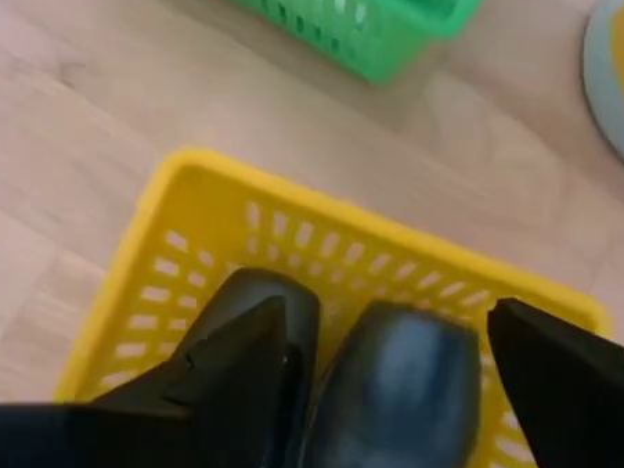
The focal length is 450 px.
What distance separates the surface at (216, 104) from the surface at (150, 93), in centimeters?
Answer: Roughly 2.4 centimeters.
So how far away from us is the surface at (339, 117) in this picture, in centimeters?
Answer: Roughly 17.4 centimeters.
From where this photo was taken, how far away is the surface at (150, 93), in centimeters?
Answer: Roughly 17.0 centimeters.
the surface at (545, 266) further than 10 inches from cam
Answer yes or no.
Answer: No.
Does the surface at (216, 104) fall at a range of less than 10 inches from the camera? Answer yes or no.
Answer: Yes.
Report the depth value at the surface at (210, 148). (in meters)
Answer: Roughly 0.168 meters.
